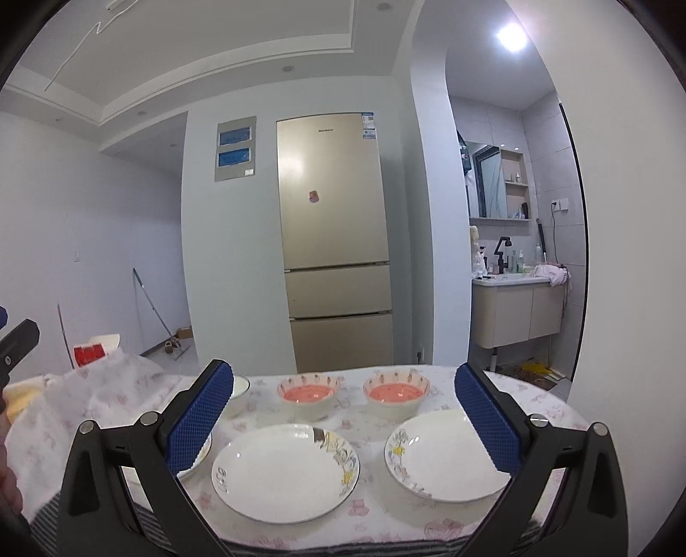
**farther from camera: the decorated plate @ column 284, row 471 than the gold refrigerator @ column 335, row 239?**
no

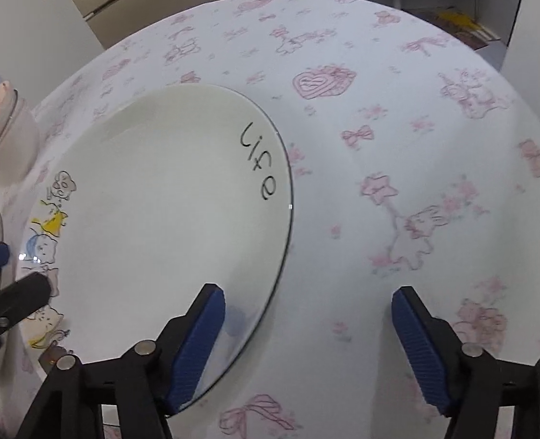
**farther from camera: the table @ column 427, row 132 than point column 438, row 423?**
yes

